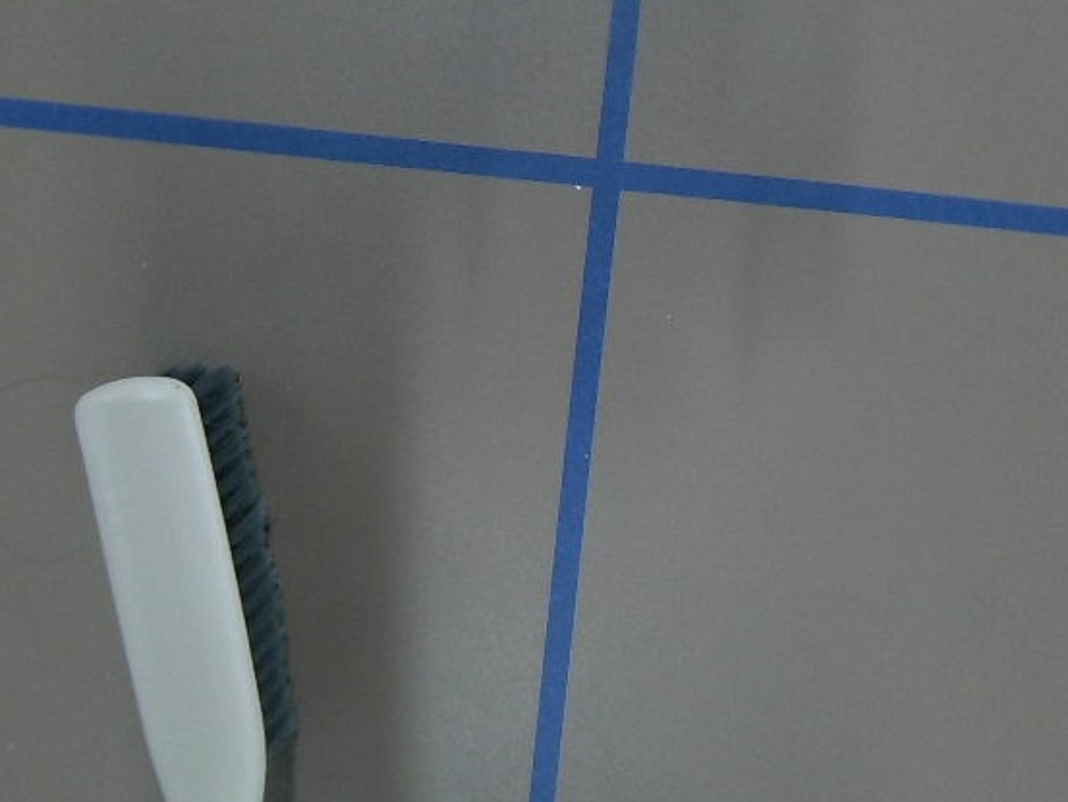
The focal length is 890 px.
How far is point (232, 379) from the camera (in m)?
0.324
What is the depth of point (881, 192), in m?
0.324
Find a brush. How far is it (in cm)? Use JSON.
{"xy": [165, 445], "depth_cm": 27.9}
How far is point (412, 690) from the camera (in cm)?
34.1
